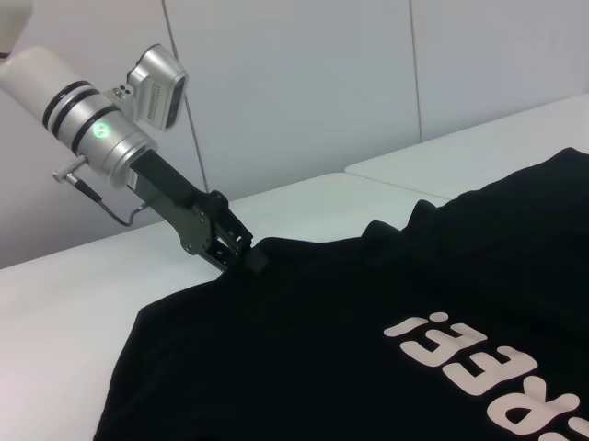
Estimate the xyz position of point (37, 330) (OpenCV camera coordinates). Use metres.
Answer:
(-0.240, 0.099, 0.514)

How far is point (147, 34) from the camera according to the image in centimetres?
79.0

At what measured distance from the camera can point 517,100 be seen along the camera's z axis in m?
1.085

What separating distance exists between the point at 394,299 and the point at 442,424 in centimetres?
14.7

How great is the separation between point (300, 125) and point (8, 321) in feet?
1.759

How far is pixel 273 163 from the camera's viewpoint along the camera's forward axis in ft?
3.019

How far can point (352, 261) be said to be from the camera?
49.6 cm

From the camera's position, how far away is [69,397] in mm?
405

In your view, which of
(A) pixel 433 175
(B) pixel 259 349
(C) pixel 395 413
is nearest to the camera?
(C) pixel 395 413

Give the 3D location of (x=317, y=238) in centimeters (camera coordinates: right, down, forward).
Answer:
(1.9, 1.9, 63.1)

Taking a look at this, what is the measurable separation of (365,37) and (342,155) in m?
0.198

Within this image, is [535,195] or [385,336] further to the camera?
[535,195]

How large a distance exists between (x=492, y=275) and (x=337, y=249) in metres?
0.142

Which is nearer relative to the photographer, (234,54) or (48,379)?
(48,379)

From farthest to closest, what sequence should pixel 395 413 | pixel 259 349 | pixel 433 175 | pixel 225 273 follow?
pixel 433 175 → pixel 225 273 → pixel 259 349 → pixel 395 413

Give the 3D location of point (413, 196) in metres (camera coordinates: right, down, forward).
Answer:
(0.145, -0.033, 0.716)

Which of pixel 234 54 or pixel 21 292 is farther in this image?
pixel 234 54

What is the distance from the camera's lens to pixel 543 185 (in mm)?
638

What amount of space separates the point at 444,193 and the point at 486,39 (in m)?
0.459

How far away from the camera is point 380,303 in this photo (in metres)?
0.439

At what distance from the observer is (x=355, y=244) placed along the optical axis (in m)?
0.524

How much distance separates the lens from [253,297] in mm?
479

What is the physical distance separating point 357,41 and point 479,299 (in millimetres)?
618
